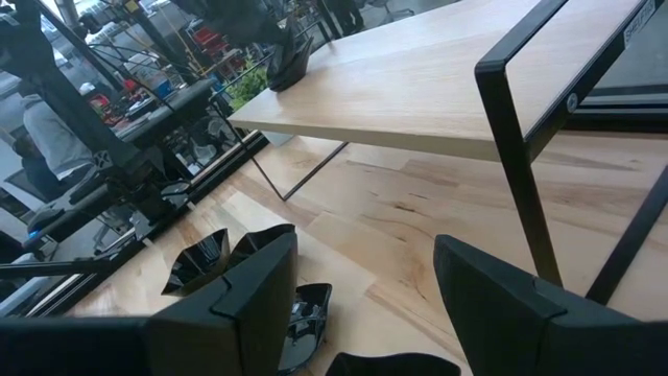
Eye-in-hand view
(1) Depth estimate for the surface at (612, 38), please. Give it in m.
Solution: approximately 0.149 meters
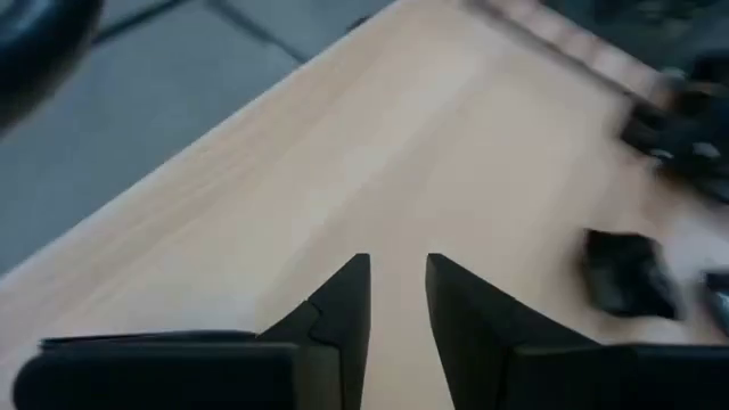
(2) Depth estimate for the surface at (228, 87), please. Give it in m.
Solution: approximately 1.417 meters
